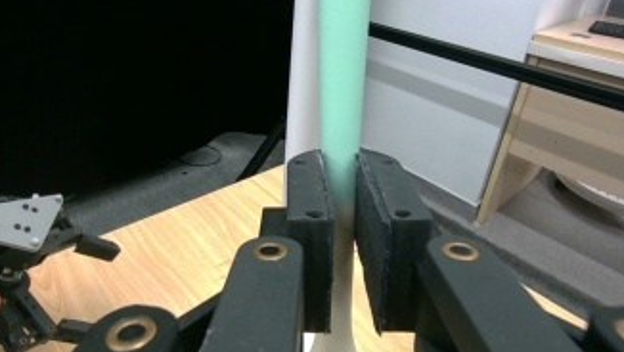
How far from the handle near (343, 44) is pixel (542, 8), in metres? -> Approx. 1.369 metres
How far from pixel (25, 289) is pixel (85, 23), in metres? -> Approx. 1.149 metres
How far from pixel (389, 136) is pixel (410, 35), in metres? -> Approx. 0.556 metres
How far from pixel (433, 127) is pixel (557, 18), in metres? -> Approx. 0.524 metres
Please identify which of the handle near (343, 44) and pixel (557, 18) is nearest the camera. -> The handle near (343, 44)
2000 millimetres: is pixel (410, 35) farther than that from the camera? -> No
